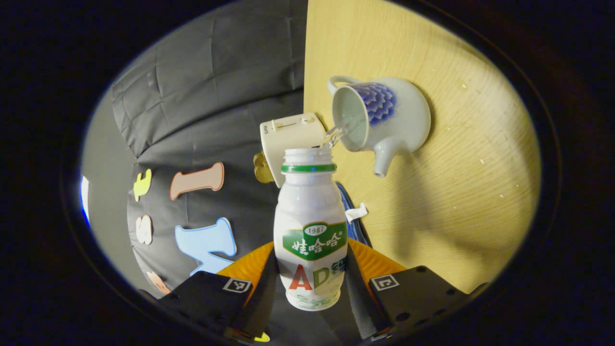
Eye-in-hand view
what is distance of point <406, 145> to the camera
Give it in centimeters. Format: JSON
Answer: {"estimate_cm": 11.1}
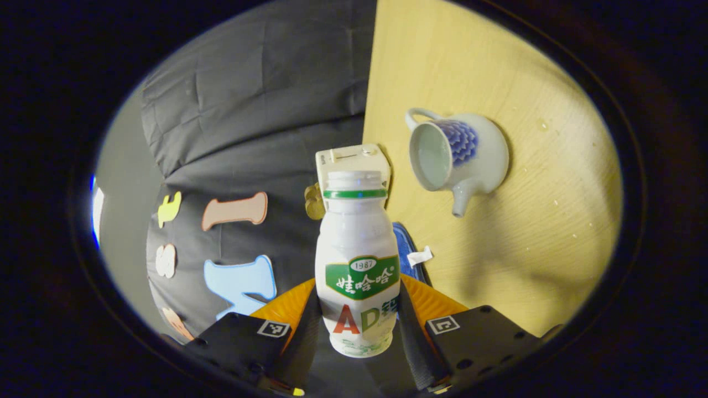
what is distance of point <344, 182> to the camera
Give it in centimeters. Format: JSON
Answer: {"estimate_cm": 10.0}
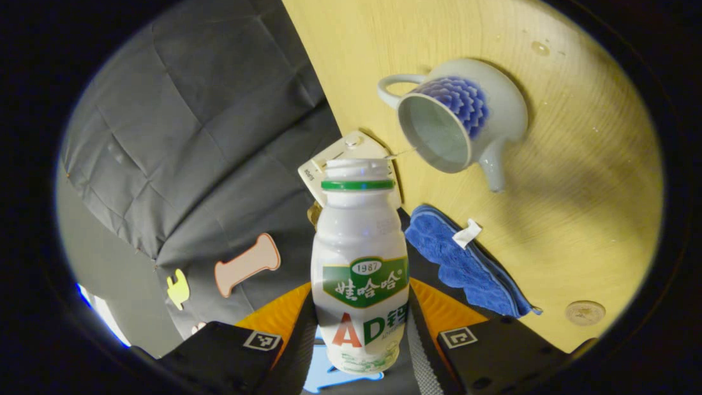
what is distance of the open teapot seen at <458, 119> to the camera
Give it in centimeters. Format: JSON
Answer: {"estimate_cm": 9.2}
